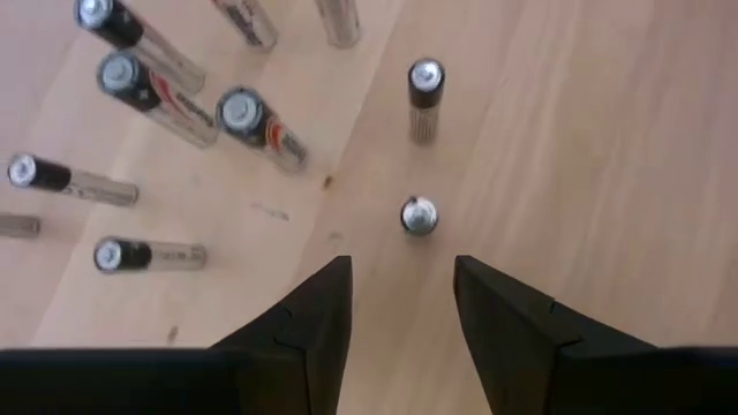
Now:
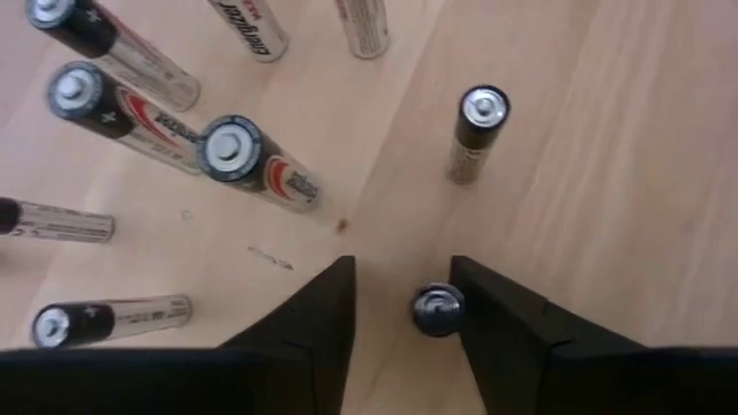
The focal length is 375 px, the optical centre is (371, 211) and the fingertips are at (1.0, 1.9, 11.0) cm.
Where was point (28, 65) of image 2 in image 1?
[52, 59]
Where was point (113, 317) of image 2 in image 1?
[151, 252]
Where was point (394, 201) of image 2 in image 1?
[369, 160]
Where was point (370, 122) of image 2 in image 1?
[347, 98]
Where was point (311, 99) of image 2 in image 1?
[299, 81]
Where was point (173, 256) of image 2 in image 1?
[189, 214]
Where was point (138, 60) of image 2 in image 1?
[158, 51]
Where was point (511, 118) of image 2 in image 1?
[447, 82]
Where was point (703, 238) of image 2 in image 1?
[610, 176]
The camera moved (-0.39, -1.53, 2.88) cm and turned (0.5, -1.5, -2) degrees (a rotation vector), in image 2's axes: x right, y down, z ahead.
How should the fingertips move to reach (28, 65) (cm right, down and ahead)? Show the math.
In image 1: (52, 59)
Lens distortion: small
Without the rotation = (52, 59) rotated by (-0.5, 1.5, 2) degrees = (75, 55)
Disparity in x = 75 − 28 = 47 px
Pixels from centre = 75 − 371 = -296 px
Depth = (focal length × move right − pixels from centre × move ahead) ÷ disparity = (375 × (-0.39) − (-296) × 2.88) ÷ 47 = (-146.25 − (-852.48)) ÷ 47 = 706.23 ÷ 47 = 15.0 cm
Right of the camera ≈ -13.9 cm
Down from the camera ≈ -5.9 cm
From the fingertips = (right, down, depth) − fingertips = (-13.9, -5.9, 15.0) − (1.0, 1.9, 11.0) = (-14.9, -7.8, 4.0) cm
Is that point where the fingertips would close? no
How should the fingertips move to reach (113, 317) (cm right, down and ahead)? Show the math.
In image 1: (151, 252)
Lens distortion: small
Without the rotation = (151, 252) rotated by (-0.5, 1.5, 2) degrees = (162, 247)
Disparity in y = 247 − 317 = -70 px
Pixels from centre = 247 − 211 = 36 px
Depth = (focal length × move down − pixels from centre × move ahead) ÷ disparity = (375 × (-1.53) − 36 × 2.88) ÷ (-70) = (-573.75 − 103.68) ÷ (-70) = -677.43 ÷ (-70) = 9.7 cm
Right of the camera = (x − centre x) × depth ÷ focal length = (113 − 371) × 9.7 ÷ 375 = -6.7 cm
Down from the camera = (y − centre y) × depth ÷ focal length = (317 − 211) × 9.7 ÷ 375 = 2.7 cm
From the fingertips = (right, down, depth) − fingertips = (-6.7, 2.7, 9.7) − (1.0, 1.9, 11.0) = (-7.7, 0.8, -1.3) cm
Is that point where the fingertips would close? no
